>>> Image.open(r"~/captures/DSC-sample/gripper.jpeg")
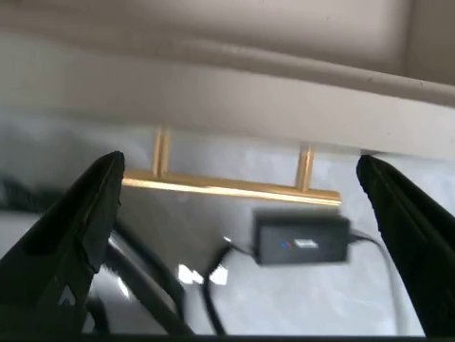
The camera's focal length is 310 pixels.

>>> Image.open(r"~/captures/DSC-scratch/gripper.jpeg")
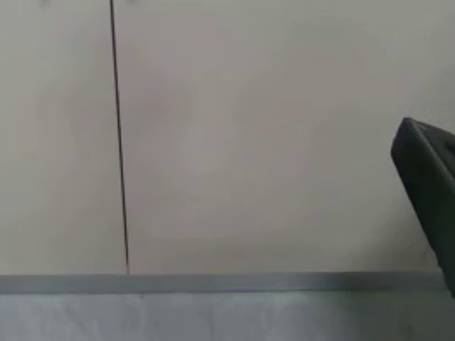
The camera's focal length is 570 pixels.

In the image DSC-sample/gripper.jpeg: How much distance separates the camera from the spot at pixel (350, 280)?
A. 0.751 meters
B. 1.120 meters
A
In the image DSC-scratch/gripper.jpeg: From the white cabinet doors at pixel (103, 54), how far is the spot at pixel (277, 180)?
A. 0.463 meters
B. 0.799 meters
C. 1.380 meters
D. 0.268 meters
D
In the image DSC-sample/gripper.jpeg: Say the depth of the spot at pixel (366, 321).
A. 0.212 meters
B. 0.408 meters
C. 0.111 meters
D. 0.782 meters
D
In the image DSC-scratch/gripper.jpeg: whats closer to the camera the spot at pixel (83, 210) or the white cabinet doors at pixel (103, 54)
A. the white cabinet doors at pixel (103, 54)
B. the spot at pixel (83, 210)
A
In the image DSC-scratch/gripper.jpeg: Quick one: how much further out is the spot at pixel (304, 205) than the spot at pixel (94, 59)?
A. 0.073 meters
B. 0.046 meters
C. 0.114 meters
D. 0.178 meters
D
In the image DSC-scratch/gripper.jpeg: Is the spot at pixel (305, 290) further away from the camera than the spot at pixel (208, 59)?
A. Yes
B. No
A
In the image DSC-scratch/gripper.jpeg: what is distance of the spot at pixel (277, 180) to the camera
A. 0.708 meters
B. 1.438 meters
A
